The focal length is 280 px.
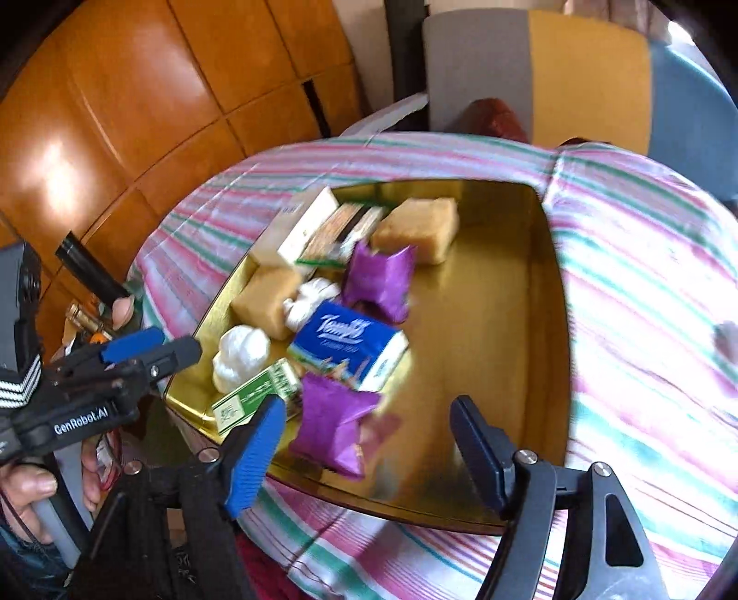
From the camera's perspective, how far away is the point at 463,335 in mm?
202

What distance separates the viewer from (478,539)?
0.119m

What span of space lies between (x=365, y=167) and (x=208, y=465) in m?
0.454

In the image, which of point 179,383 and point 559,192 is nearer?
point 179,383

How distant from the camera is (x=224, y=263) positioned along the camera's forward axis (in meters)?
0.361

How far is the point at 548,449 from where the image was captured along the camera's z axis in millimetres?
125

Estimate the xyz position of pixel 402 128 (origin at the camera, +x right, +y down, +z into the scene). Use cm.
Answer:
(11.7, -64.9, 78.4)

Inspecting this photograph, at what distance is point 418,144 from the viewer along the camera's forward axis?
410 mm

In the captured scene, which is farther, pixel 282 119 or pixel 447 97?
pixel 282 119

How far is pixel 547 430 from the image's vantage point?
13.7 centimetres

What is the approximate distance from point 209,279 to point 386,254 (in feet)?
0.856

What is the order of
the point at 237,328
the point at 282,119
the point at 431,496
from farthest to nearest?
the point at 282,119
the point at 237,328
the point at 431,496

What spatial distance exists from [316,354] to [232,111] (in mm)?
1004

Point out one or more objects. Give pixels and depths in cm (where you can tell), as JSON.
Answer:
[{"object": "purple packet", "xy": [334, 426], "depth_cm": 14.8}, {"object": "blue tissue pack", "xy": [348, 344], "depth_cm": 18.5}, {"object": "striped cloth", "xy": [646, 276]}, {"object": "gold tray", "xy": [488, 350], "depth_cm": 18.9}]

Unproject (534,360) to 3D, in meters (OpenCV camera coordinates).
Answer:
(0.117, 0.027, 0.172)

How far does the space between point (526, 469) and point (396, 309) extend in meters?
0.156

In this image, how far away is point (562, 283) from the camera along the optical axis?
0.484 ft

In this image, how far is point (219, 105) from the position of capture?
2.128ft
